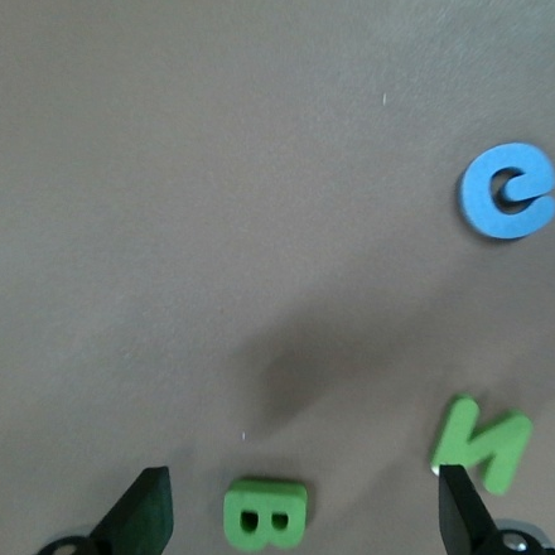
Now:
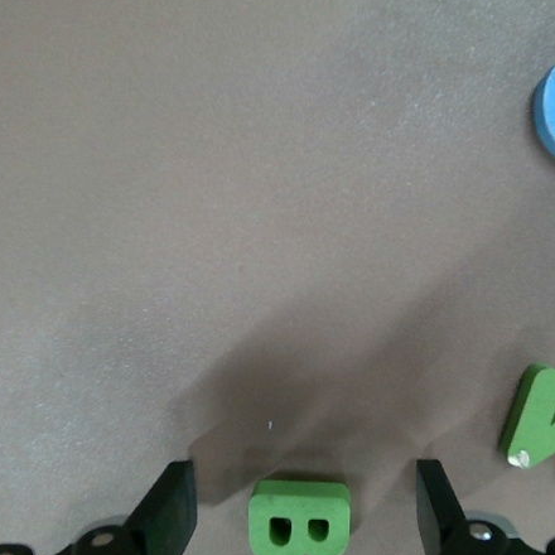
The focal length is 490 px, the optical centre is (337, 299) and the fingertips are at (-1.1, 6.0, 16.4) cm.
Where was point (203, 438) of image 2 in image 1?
[186, 445]
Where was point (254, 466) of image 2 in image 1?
[229, 468]
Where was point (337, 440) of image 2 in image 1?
[297, 449]
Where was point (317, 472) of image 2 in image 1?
[280, 474]
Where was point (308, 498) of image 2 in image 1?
[272, 495]
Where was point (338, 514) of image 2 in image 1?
[296, 509]
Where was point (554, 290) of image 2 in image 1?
[473, 336]
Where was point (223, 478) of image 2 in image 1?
[203, 478]
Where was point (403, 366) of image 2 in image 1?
[352, 392]
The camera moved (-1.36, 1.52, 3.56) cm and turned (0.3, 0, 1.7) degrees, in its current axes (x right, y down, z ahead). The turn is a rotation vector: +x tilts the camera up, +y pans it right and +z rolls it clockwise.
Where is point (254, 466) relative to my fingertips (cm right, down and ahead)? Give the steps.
Same point in image 1: (229, 468)
Lens distortion: small
With the camera's turn undone = (229, 468) rotated by (-0.3, 0, -1.7) degrees = (234, 474)
Parallax in x = 234 - 254 = -20 px
Pixels from centre = 234 - 337 = -103 px
Depth = (focal length × move right - pixels from centre × move ahead) / parallax = (490 × (-1.36) - (-103) × 3.56) / (-20) = (-666.4 - (-366.68)) / (-20) = -299.72 / (-20) = 15.0 cm
Right of the camera = (x - centre x) × depth / focal length = (254 - 337) × 15.0 / 490 = -2.5 cm
Down from the camera = (y - centre y) × depth / focal length = (466 - 299) × 15.0 / 490 = 5.1 cm
From the fingertips = (right, down, depth) - fingertips = (-2.5, 5.1, 15.0) - (-1.1, 6.0, 16.4) = (-1.4, -0.9, -1.4) cm
Between the fingers? maybe
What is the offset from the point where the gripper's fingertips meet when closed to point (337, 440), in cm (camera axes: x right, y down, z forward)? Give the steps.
Same point in image 1: (297, 449)
Lens distortion: small
With the camera's turn undone = (297, 449) rotated by (-0.3, 0, -1.7) degrees = (301, 453)
Parallax in x = 301 - 337 = -36 px
Pixels from centre = 301 - 337 = -36 px
Depth = (focal length × move right - pixels from centre × move ahead) / parallax = (490 × (-1.36) - (-36) × 3.56) / (-36) = (-666.4 - (-128.16)) / (-36) = -538.24 / (-36) = 15.0 cm
Right of the camera = (x - centre x) × depth / focal length = (337 - 337) × 15.0 / 490 = 0.0 cm
Down from the camera = (y - centre y) × depth / focal length = (440 - 299) × 15.0 / 490 = 4.3 cm
From the fingertips = (right, down, depth) - fingertips = (0.0, 4.3, 15.0) - (-1.1, 6.0, 16.4) = (1.1, -1.7, -1.4) cm
Between the fingers? no
